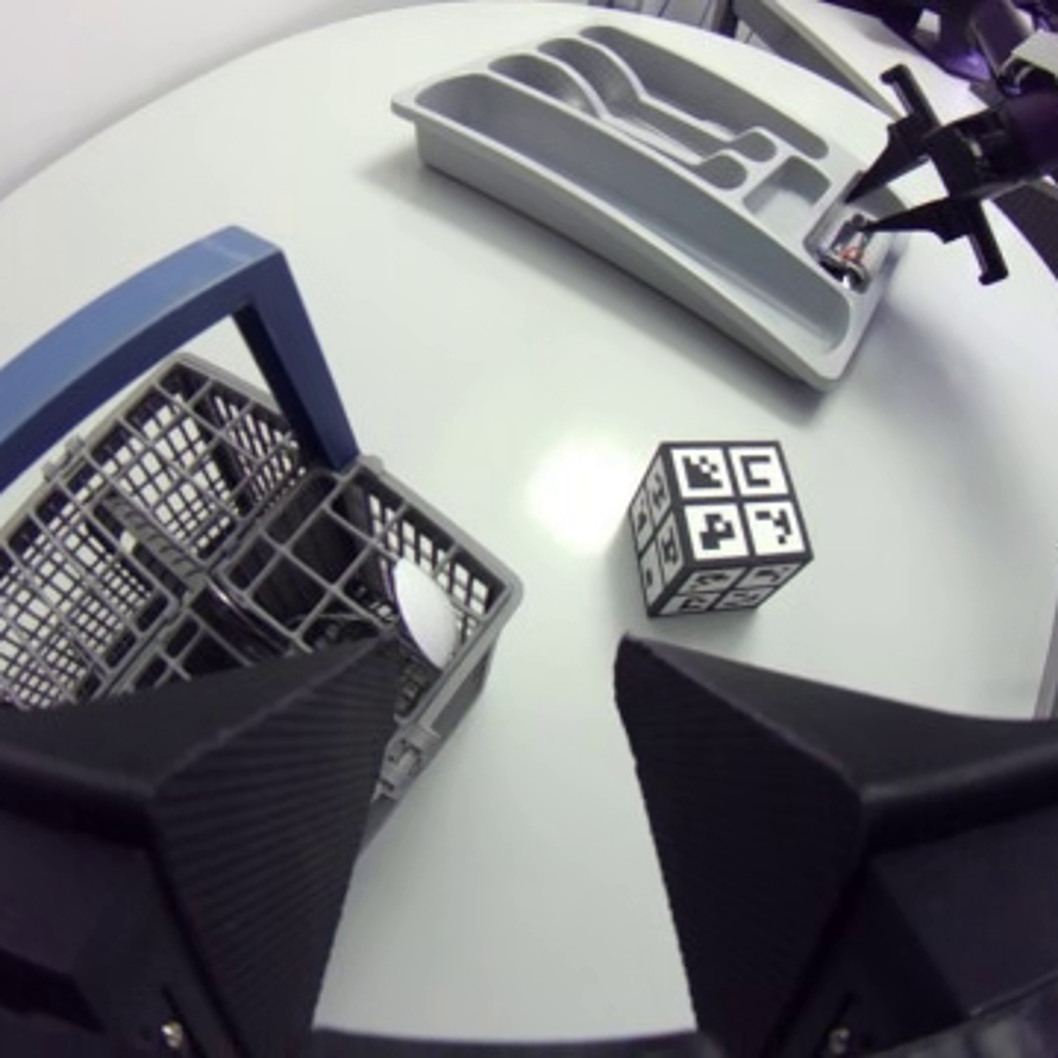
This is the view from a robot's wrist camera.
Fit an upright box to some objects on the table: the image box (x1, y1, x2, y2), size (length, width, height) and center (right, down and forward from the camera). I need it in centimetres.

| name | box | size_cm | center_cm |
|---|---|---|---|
| black and white marker cube | [629, 441, 811, 617] | [6.4, 6.3, 6.0] | [8.2, 0.6, 30.0] |

